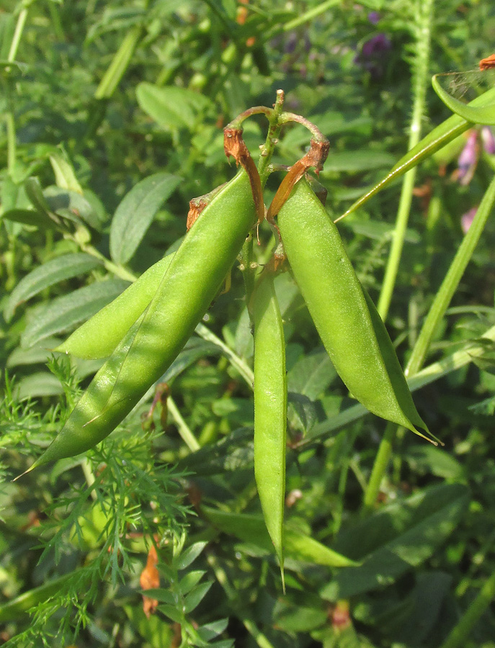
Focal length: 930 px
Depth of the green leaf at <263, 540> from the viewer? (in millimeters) Roughly 108 millimeters.
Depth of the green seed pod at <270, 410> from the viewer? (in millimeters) Roughly 82 millimeters.
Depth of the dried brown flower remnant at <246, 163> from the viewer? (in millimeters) Roughly 79 millimeters.
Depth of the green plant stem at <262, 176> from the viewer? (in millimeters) Roughly 83 millimeters.
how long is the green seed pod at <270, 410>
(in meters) 0.027 meters.
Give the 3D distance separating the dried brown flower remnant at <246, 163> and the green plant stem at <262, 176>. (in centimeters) 0.4 centimeters
